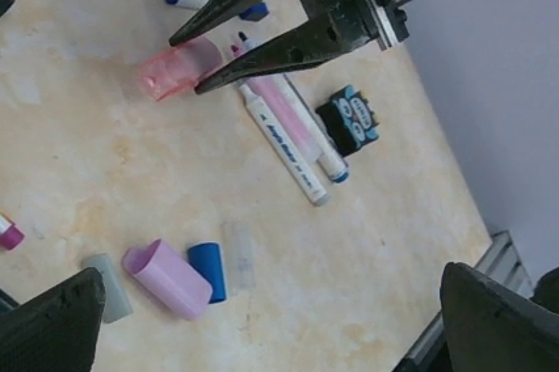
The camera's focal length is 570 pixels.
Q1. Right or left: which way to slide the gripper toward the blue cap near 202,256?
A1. Left

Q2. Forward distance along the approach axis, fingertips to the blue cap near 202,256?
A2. 9.3 cm

